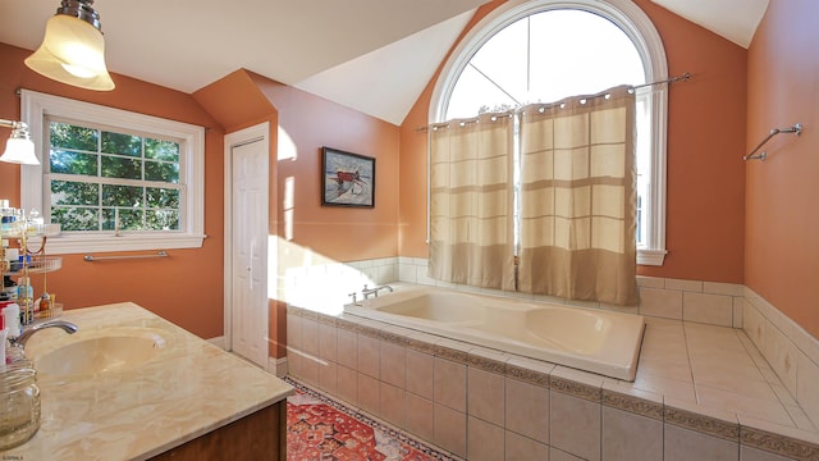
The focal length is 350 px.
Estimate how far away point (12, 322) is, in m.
0.886
